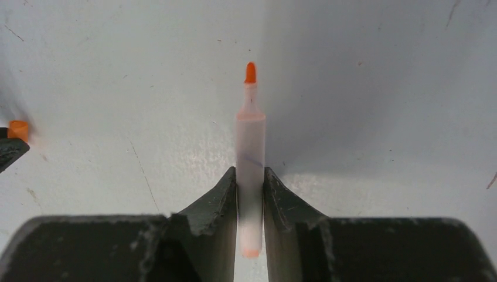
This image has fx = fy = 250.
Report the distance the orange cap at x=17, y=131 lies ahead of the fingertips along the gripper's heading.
About 0.051 m along the axis.

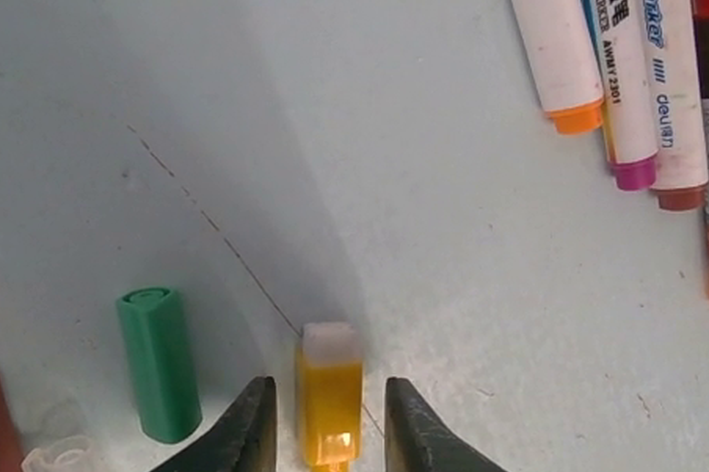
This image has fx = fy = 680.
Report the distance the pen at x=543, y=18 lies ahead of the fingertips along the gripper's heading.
About 0.050 m along the axis.

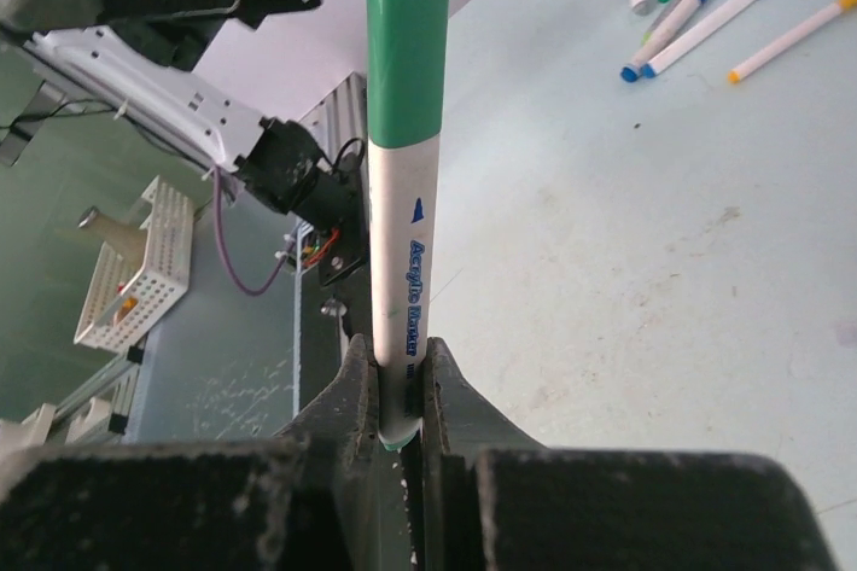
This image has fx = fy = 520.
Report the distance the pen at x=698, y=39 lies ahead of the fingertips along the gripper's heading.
About 0.328 m along the axis.

